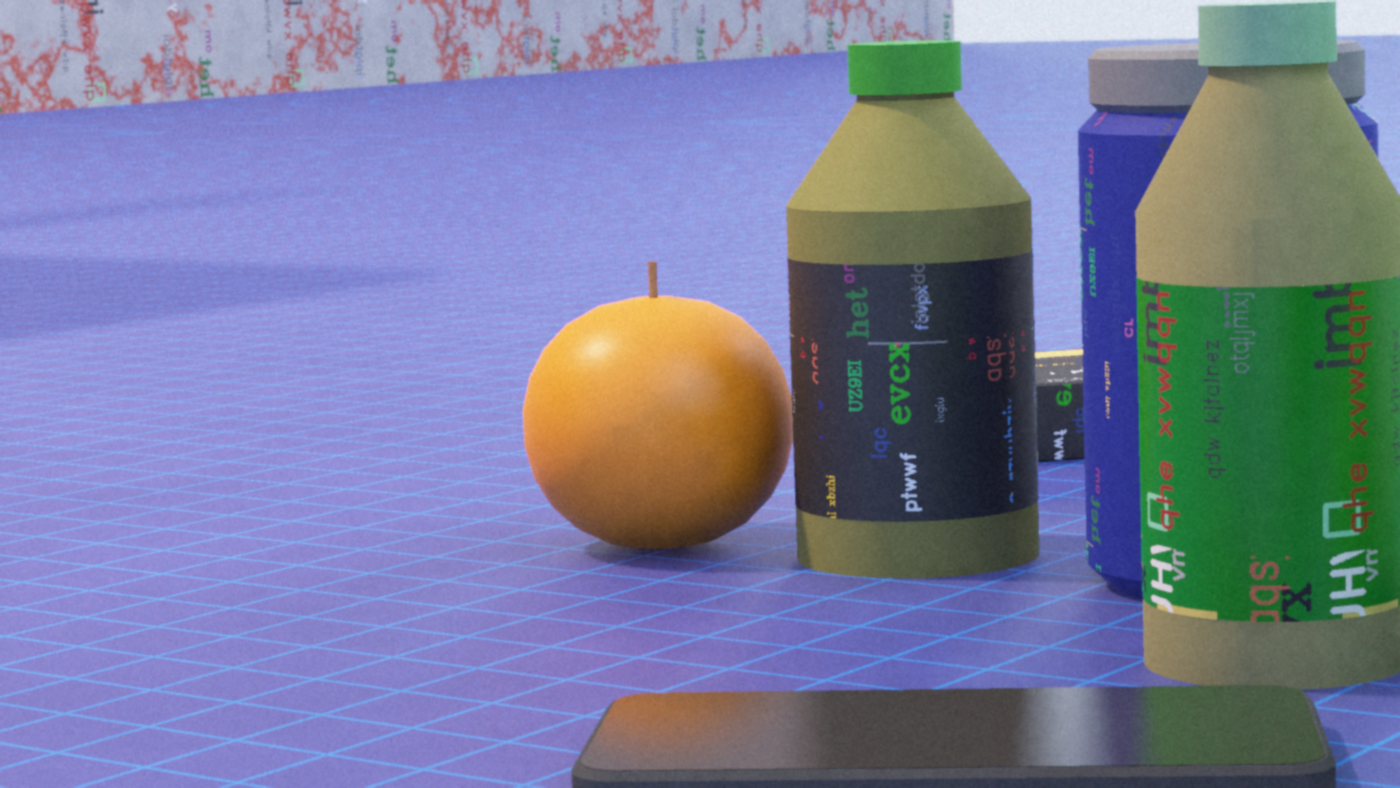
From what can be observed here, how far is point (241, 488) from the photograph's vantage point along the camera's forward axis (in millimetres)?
1036

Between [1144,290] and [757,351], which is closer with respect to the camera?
[1144,290]

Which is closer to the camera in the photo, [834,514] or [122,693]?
[122,693]

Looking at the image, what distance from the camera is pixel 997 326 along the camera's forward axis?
842 millimetres

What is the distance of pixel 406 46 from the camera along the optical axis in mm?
4971

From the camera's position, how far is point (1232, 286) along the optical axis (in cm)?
69.3

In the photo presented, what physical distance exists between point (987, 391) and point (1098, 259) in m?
0.059

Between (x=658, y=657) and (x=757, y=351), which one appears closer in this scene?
(x=658, y=657)

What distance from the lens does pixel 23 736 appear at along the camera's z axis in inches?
27.61

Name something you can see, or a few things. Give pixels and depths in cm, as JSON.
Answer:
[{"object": "bottle", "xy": [912, 334], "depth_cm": 83.5}]

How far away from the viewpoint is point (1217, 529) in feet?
2.303

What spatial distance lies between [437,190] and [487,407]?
4.127 feet

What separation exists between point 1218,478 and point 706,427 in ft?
0.653

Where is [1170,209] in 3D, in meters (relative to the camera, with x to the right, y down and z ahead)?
(0.102, -0.040, 0.702)

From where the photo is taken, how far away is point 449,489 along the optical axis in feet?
3.341

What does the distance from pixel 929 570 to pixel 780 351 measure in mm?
512

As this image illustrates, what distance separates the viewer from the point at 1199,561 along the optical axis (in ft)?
2.315

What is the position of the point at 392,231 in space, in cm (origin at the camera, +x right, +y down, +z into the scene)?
(-19.6, -10.4, 206.8)
